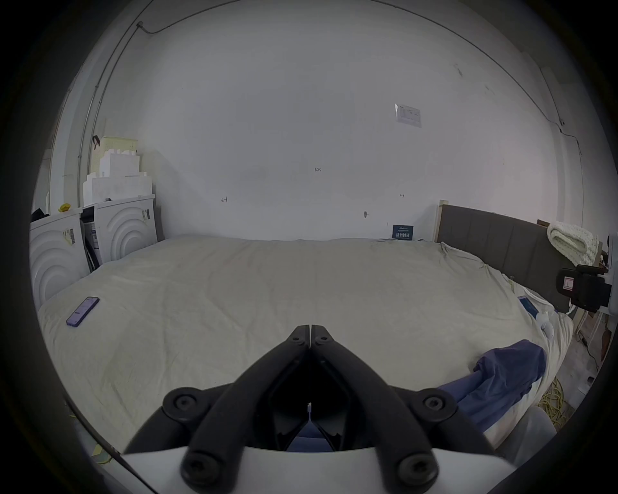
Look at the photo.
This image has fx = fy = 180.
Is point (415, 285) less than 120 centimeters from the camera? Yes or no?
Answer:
yes
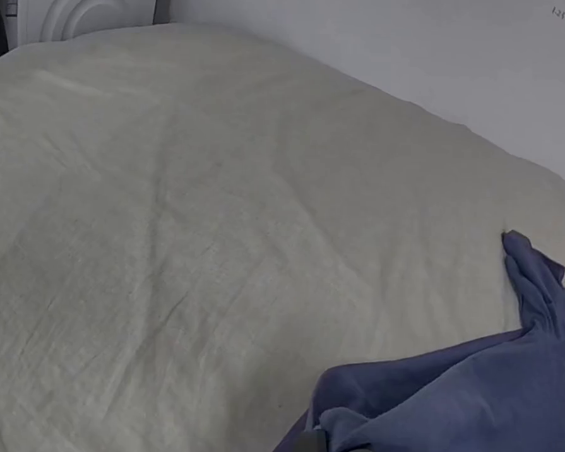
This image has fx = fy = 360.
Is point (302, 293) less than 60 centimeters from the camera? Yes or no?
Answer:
yes
